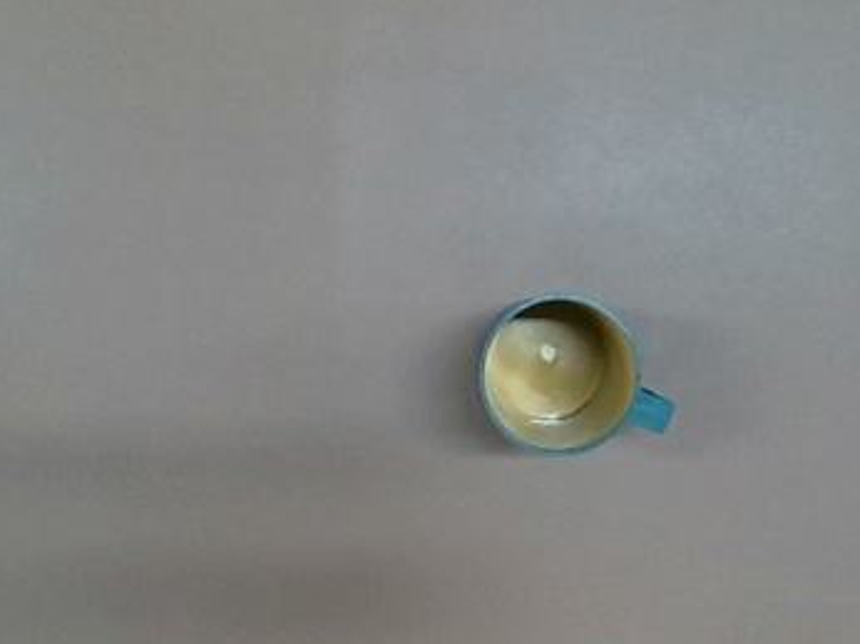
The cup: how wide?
0.095 m.
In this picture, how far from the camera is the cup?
0.577 m.
